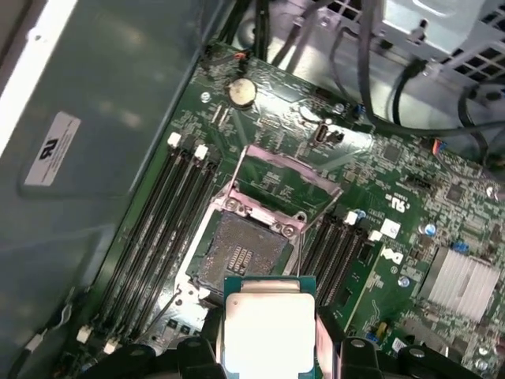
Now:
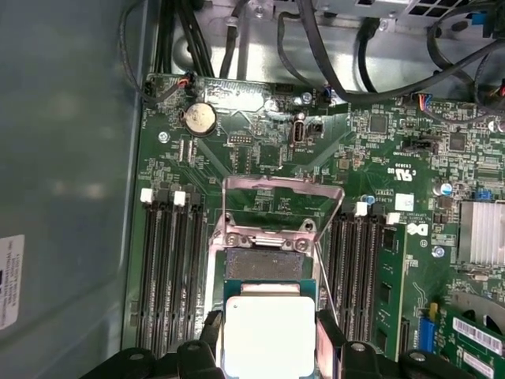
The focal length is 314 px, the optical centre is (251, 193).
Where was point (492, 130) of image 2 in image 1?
[489, 195]
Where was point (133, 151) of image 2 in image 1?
[175, 99]
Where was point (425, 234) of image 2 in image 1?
[398, 262]
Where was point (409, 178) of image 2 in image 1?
[402, 210]
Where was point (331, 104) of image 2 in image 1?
[357, 121]
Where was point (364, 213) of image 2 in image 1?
[352, 223]
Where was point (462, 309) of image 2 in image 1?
[406, 332]
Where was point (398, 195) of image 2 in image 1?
[387, 220]
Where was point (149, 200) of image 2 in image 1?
[174, 145]
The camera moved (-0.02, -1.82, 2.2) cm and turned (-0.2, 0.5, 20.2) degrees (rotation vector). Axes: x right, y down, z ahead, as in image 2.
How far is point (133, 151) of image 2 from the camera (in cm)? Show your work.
Same point in image 1: (175, 99)
Lens distortion: small
Without the rotation = (175, 99) rotated by (0.2, -0.5, -20.2) degrees = (144, 130)
Shift in y = 130 - 151 = -21 px
Pixels from centre = 130 - 193 = -63 px
Depth = (focal length * move down - pixels from centre * move ahead) / shift = (314 * (-1.82) - (-63) * 2.2) / (-21) = (-571.48 - (-138.6)) / (-21) = -432.88 / (-21) = 20.6 cm
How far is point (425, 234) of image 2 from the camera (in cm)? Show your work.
Same point in image 1: (398, 262)
Lens distortion: small
Without the rotation = (398, 262) rotated by (0.2, -0.5, -20.2) degrees = (409, 206)
Shift in y = 206 - 234 = -28 px
Pixels from centre = 206 - 193 = 13 px
Depth = (focal length * move down - pixels from centre * move ahead) / shift = (314 * (-1.82) - 13 * 2.2) / (-28) = (-571.48 - 28.6) / (-28) = -600.08 / (-28) = 21.4 cm
